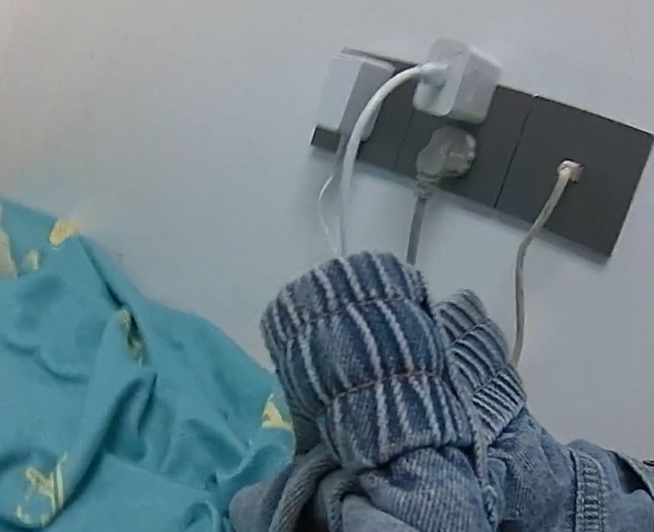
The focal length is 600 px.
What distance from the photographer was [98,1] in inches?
26.03

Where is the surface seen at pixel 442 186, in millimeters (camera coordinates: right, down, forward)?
(71, -51, 374)

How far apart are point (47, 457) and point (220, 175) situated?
0.307 metres

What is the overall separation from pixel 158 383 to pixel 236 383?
58mm

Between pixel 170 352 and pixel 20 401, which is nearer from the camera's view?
pixel 20 401

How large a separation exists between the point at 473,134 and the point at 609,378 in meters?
0.169

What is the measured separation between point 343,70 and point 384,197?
0.310ft

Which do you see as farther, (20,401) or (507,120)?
(507,120)

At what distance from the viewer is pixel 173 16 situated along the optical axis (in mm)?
560

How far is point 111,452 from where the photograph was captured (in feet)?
0.886

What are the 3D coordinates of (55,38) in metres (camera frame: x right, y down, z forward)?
(-0.389, -0.333, 0.738)

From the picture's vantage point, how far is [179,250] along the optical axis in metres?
0.550

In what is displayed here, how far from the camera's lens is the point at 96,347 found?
377mm

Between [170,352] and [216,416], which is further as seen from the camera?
[170,352]

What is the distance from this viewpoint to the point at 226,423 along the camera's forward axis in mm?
293

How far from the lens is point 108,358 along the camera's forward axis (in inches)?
12.15

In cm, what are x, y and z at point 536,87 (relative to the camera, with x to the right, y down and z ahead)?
(12.0, -11.2, 33.7)

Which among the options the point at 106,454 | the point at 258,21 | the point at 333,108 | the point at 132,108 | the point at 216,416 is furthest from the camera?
the point at 132,108

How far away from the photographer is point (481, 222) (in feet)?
1.182

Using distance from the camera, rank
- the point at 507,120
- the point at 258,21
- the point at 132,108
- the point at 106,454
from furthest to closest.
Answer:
the point at 132,108 → the point at 258,21 → the point at 507,120 → the point at 106,454

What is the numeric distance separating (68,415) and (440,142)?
10.42 inches

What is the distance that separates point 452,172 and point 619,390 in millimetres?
166

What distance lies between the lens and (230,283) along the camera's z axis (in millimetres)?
504
